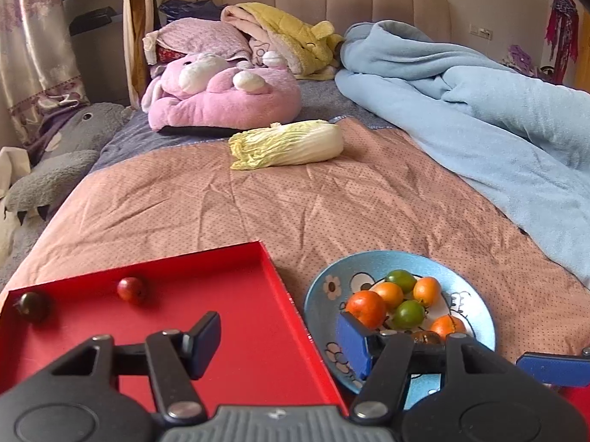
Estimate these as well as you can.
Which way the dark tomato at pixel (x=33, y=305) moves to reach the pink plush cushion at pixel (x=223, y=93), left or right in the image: right.
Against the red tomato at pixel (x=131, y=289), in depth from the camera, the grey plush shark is farther.
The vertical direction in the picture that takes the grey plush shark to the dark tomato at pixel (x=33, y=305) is down.
